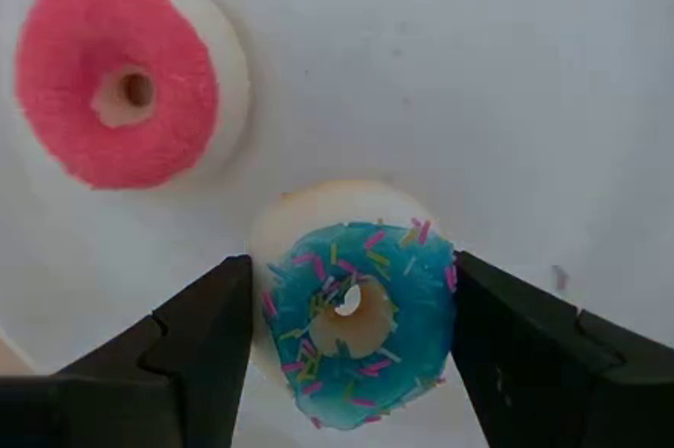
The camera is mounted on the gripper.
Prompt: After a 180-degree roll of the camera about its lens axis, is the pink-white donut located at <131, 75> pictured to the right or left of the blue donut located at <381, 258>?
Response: right

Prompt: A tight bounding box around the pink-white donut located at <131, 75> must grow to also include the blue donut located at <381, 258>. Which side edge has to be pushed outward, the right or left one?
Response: right

